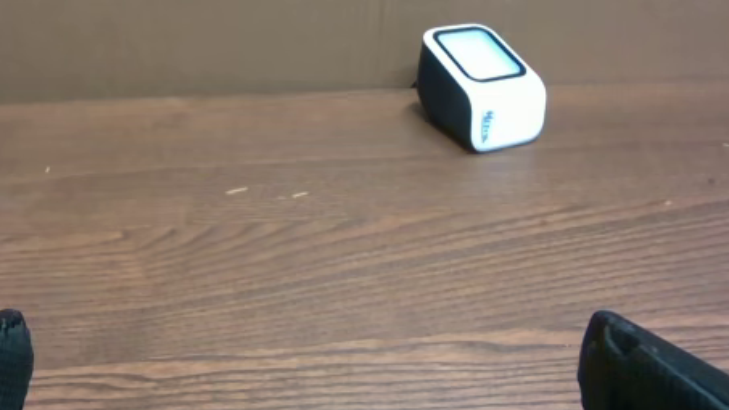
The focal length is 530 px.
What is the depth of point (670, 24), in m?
0.65
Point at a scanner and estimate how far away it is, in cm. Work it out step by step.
Location: (480, 89)
Edge pixels: (423, 37), (529, 143)
Size in pixels = sqrt((529 - 423)^2 + (143 - 37)^2) = 150 px
Actual size ≈ 14.8 cm
Depth = focal length * actual size / size in pixels = 530 * 14.8 / 150 = 52.3 cm
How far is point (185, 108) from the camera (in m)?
0.59
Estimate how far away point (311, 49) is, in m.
0.62
